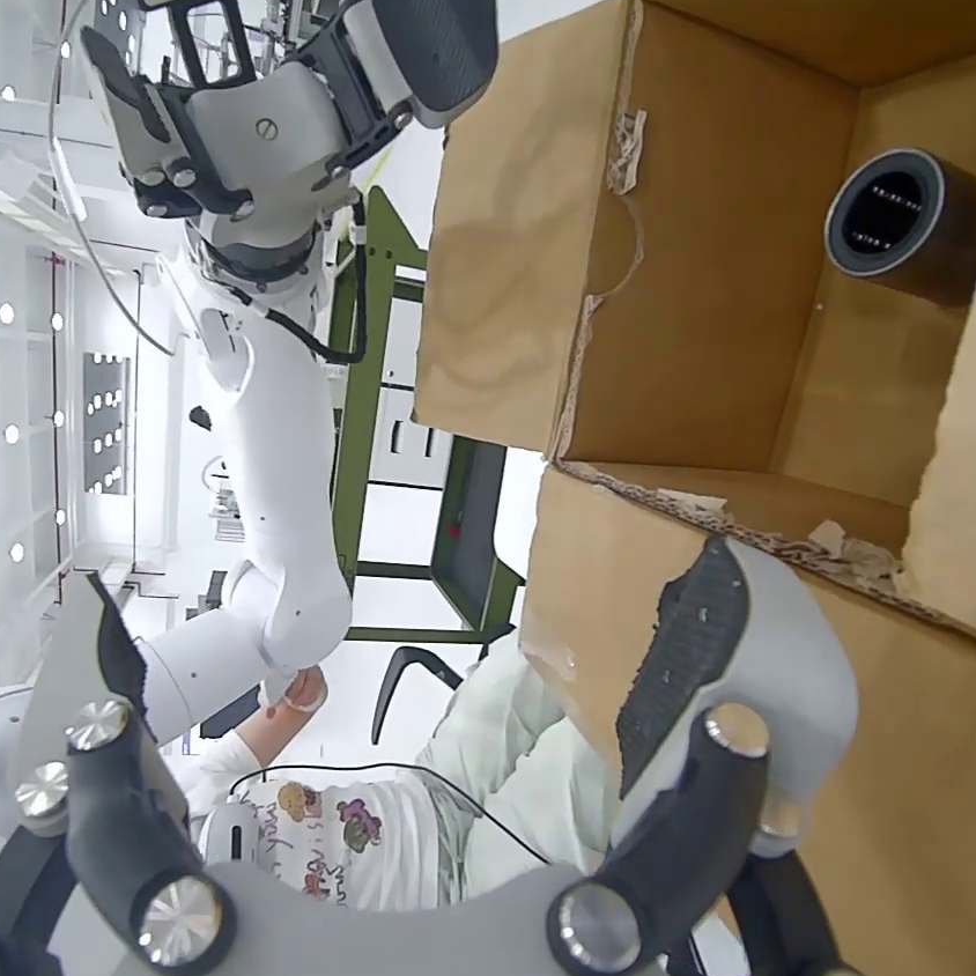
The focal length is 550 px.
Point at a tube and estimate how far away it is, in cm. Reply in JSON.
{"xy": [893, 221], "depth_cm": 21.9}
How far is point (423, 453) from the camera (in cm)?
195.7
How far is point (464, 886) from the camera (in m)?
0.73
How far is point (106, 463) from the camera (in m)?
6.64
